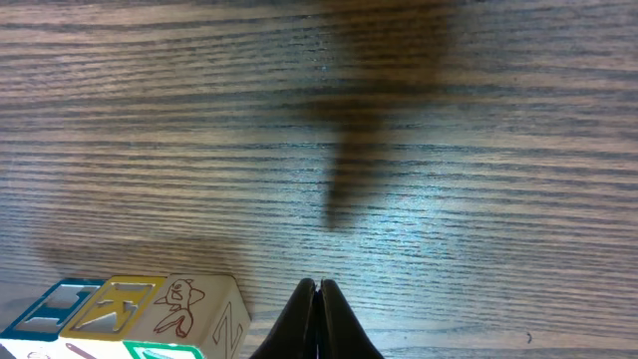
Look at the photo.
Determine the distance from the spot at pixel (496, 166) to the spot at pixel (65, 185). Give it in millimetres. approximately 145 mm
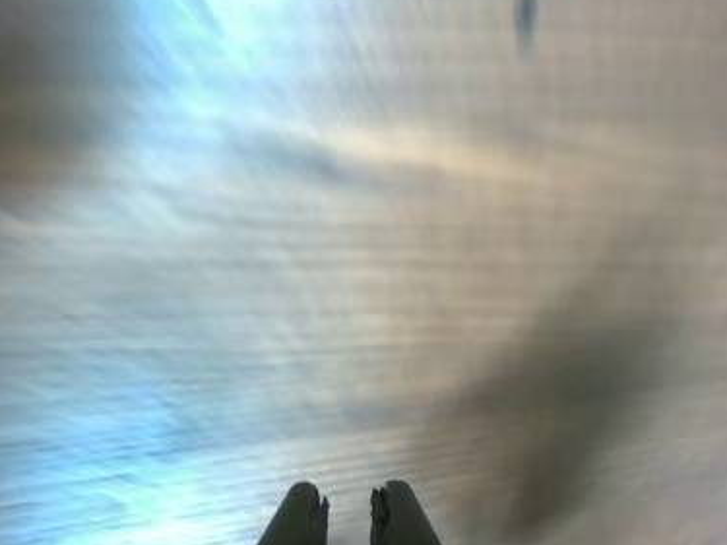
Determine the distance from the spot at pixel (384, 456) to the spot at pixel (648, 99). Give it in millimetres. approximately 121 mm
